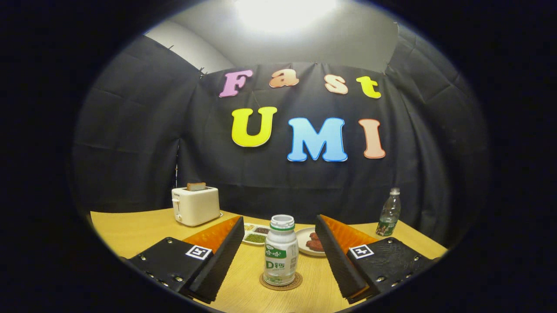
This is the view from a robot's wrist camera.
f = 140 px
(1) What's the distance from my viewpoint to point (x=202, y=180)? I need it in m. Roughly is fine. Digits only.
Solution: 0.90
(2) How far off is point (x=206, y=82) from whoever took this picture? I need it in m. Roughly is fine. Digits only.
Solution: 1.06
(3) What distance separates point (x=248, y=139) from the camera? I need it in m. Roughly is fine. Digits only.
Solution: 0.86
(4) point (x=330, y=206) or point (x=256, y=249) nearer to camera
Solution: point (x=256, y=249)
